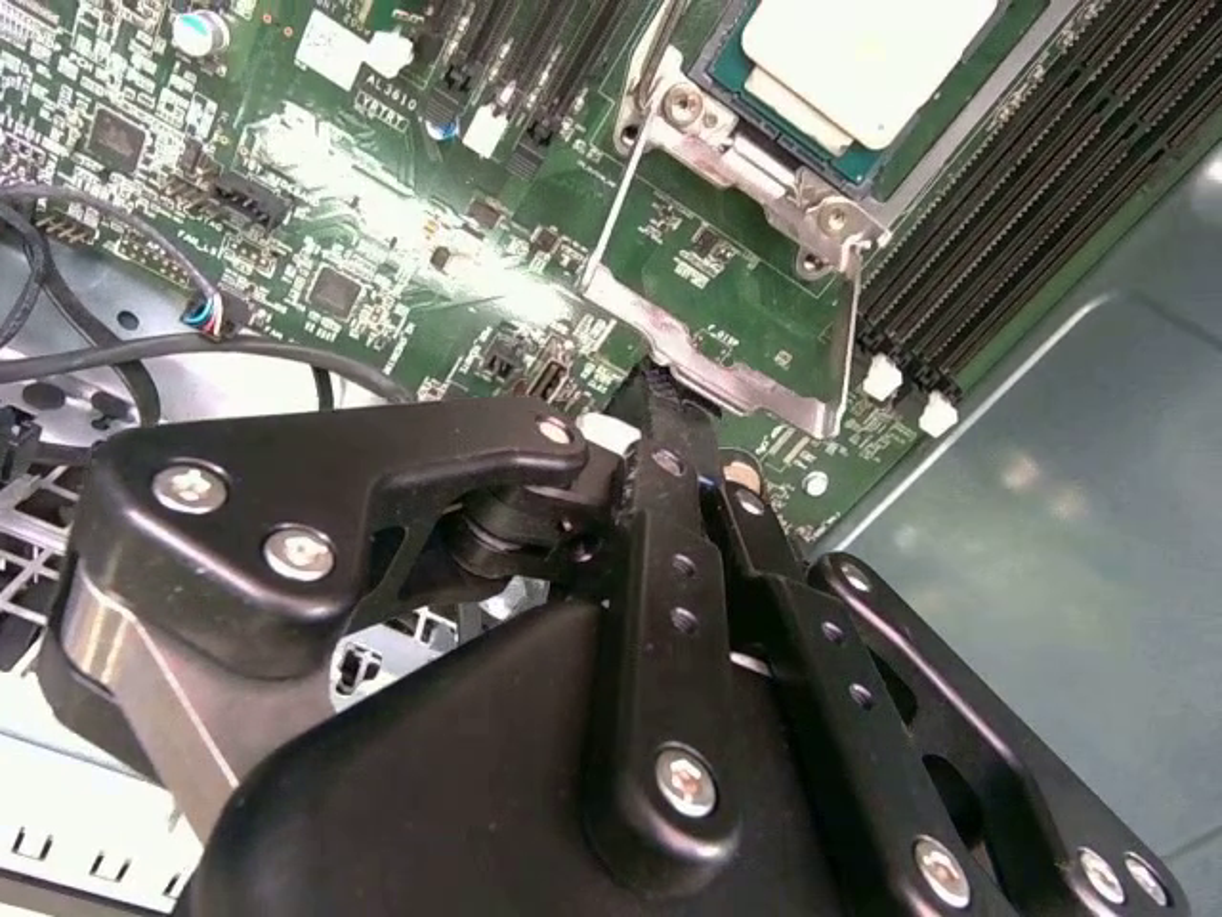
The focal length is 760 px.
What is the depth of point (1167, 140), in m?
0.178
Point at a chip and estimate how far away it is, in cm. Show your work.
Pixel: (117, 142)
Endpoints: (108, 166), (124, 119)
Apparent size = √((124 − 108)² + (166 − 119)²) = 50 px
Actual size ≈ 1.2 cm
Distance from the camera = focal length × actual size / apparent size = 760 × 1.2 / 50 = 18.2 cm
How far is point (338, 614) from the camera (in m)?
0.067
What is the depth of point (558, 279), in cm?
19.7
